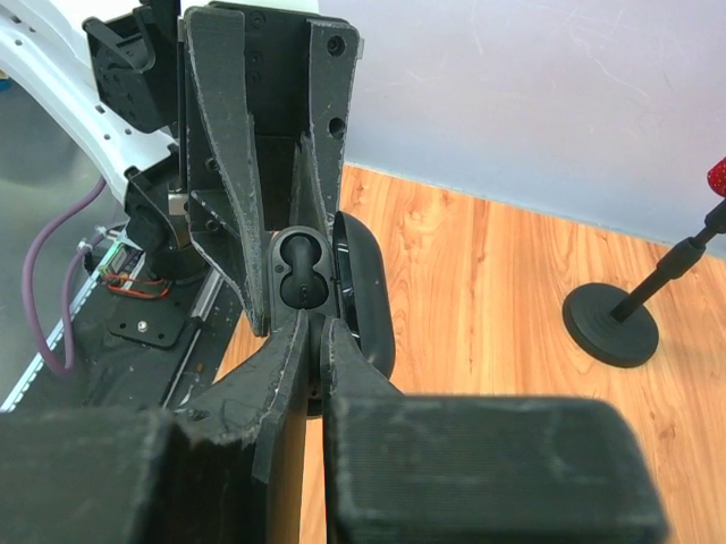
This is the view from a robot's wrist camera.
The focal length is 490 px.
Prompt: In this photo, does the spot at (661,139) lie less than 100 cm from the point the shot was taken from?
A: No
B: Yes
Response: B

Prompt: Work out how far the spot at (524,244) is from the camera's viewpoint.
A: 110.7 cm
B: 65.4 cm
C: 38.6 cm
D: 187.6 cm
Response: B

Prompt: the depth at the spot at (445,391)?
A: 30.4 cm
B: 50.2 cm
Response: B

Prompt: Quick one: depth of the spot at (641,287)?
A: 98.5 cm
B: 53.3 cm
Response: B

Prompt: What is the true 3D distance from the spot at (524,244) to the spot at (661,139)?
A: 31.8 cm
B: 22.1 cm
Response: B

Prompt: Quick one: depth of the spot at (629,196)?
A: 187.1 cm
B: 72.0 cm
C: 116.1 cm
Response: B

